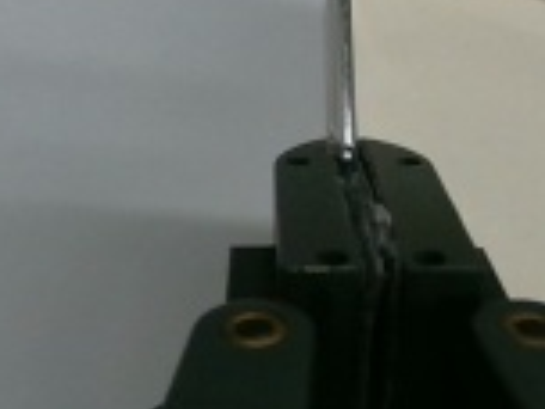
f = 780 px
### Estimate depth: the spot at pixel [295, 8].
[1] 23.7 centimetres
[2] 2.5 centimetres
[3] 5.3 centimetres
[4] 11.2 centimetres
1

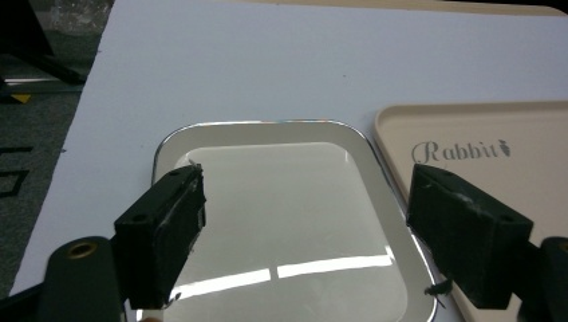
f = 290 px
### Estimate depth: the metal tray at [268, 125].
[1] 22.0 centimetres
[2] 12.1 centimetres
[3] 6.6 centimetres
1

